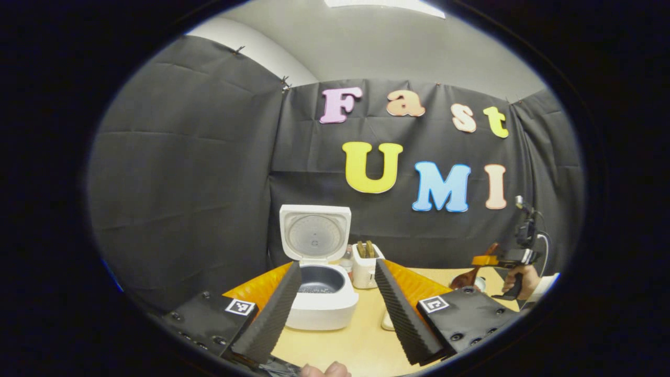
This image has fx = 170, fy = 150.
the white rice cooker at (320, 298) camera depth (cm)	36.6
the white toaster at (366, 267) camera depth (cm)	63.7
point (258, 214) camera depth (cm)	104.1
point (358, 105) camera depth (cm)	103.4
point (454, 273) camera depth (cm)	67.9
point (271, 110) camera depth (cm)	111.0
